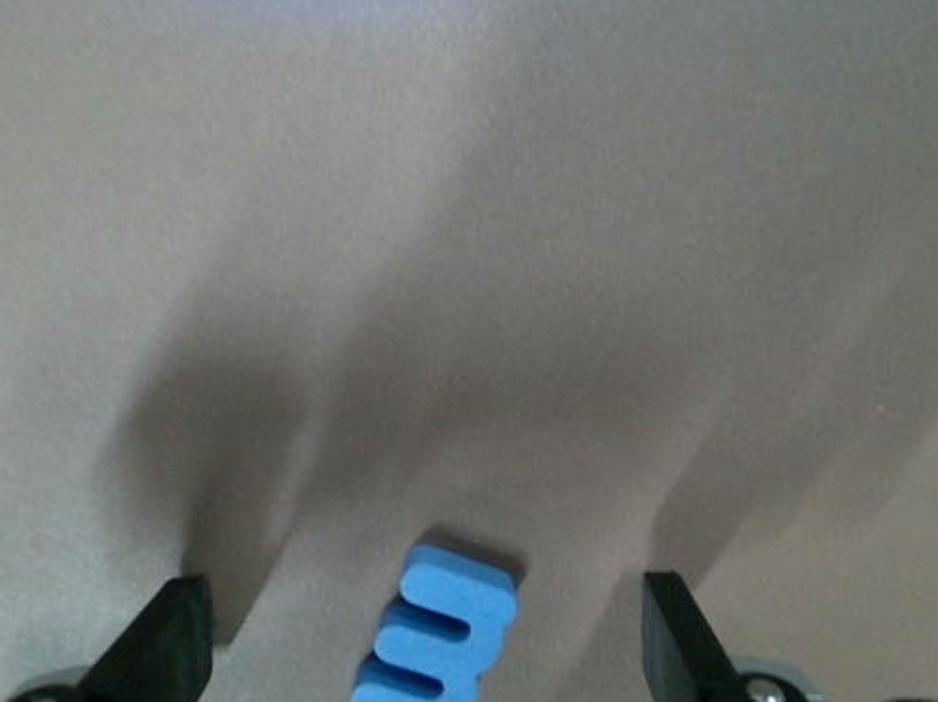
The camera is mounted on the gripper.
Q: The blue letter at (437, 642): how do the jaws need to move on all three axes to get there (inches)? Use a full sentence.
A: Getting the fingertips onto the blue letter at (437, 642) requires moving 0.1 in right, 0.1 in down and 0.7 in back.
